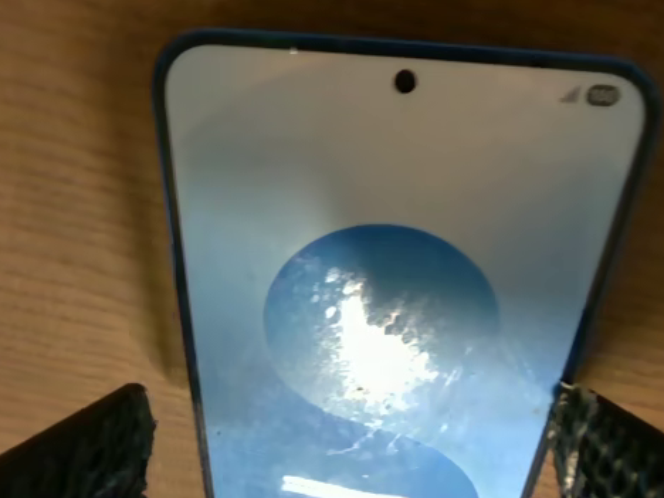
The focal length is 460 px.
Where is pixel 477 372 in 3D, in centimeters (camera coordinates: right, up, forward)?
(2.9, -2.5, 9.0)

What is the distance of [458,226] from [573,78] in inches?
1.12

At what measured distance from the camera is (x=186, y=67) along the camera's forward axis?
2.87 inches

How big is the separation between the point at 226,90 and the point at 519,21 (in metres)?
0.047

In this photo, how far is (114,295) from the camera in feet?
0.325

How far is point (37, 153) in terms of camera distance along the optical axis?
8.7 centimetres

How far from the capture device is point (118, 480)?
0.087 meters

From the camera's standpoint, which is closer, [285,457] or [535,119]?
[535,119]

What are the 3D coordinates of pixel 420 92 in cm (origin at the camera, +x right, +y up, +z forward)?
(1.4, 2.4, 7.0)

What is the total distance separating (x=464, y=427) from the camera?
3.80 inches

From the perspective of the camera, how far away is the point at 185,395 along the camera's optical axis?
4.29 inches

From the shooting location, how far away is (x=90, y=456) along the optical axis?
7.8 cm

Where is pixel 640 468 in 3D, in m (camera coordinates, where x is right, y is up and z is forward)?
(0.047, -0.034, 0.067)

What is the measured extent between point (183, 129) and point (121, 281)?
3.8 cm

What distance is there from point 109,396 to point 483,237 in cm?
7.4

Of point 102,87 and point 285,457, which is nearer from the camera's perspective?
point 102,87

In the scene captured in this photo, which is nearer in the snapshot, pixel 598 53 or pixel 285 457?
pixel 598 53

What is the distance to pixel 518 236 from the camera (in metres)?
0.078

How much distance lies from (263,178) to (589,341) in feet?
0.239

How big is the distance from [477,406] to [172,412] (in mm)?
71

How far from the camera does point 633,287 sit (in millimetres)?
86
